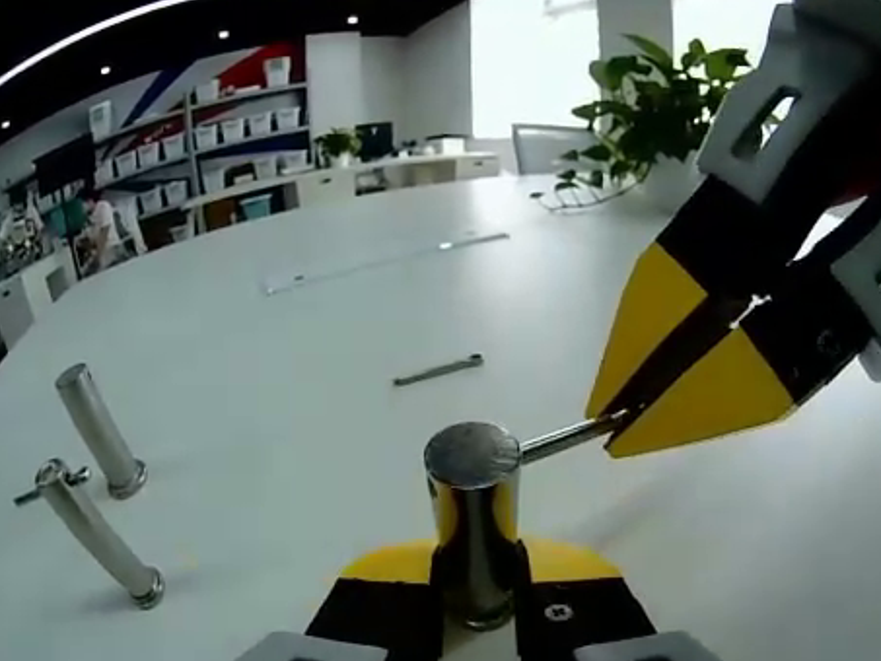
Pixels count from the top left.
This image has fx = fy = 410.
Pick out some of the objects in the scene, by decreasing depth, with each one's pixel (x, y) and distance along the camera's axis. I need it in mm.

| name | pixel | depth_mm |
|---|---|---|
| white storage bin | [298, 160] | 4199 |
| white storage bin | [265, 168] | 4051 |
| white storage bin | [259, 123] | 3788 |
| white storage bin | [277, 70] | 3727 |
| white storage bin | [232, 129] | 3625 |
| white storage bin | [207, 135] | 3510 |
| white storage bin | [209, 92] | 3403 |
| white storage bin | [174, 146] | 3390 |
| white storage bin | [148, 154] | 3245 |
| green potted plant | [339, 146] | 2821 |
| gray office chair | [537, 148] | 1512 |
| green potted plant | [654, 111] | 586 |

